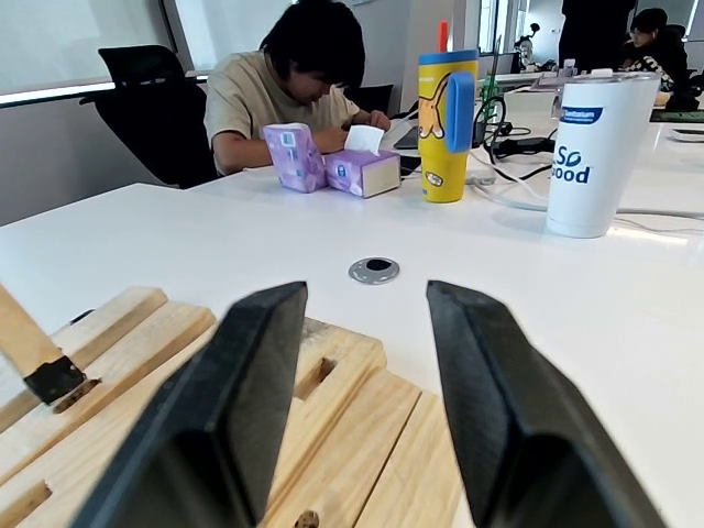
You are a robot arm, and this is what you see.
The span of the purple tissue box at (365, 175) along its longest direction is 14.5 centimeters.
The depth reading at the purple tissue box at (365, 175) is 58.7 centimeters.
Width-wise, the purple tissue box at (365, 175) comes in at 8.1 centimeters.
